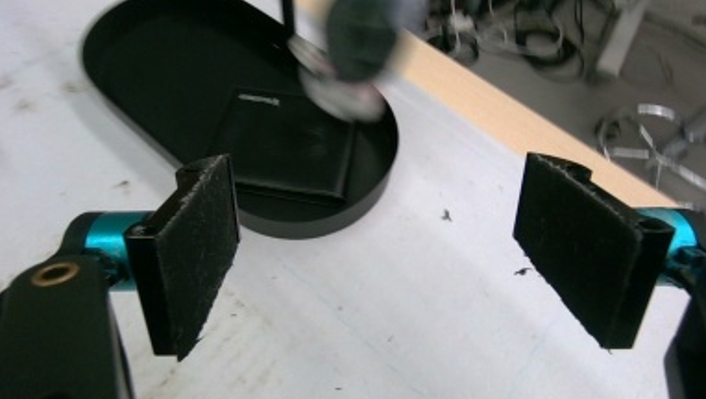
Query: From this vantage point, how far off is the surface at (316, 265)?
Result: 27.9 cm
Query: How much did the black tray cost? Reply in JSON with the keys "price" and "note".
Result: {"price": null, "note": "The photo can't show what the tray cost."}
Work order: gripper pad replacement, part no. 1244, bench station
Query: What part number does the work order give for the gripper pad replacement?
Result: Part no. 1244
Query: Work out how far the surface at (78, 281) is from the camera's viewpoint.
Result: 6.4 cm
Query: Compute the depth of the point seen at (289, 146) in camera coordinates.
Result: 30.6 cm
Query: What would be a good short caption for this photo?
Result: An open robot gripper hovers over a white work surface near an oval black tray.
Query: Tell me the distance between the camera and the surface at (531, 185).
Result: 10.6 cm
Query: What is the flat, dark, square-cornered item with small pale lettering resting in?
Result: It is resting in the black tray with rounded ends.
